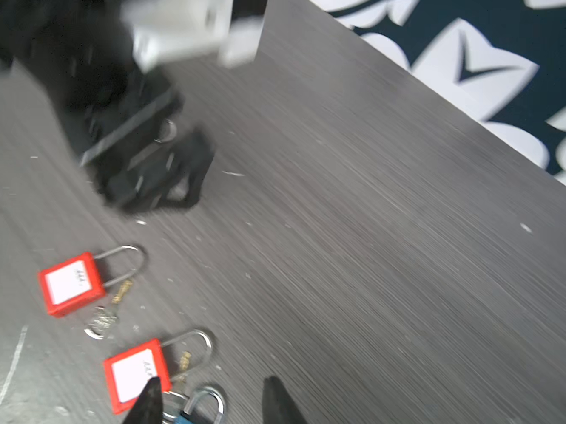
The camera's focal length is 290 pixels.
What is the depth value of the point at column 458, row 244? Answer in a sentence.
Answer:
It's about 15.1 inches away.
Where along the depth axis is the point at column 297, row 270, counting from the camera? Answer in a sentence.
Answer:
I'd estimate 12.0 inches.
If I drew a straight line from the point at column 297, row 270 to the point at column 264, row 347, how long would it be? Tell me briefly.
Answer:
roughly 3.2 inches
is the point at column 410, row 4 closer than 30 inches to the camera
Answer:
yep
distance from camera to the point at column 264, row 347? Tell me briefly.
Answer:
Somewhere near 10.2 inches.
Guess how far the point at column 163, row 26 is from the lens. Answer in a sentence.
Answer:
Its depth is about 6.0 inches.
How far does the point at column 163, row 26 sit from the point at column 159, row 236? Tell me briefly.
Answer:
Just about 7.1 inches.
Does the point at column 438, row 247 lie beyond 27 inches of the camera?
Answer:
nope
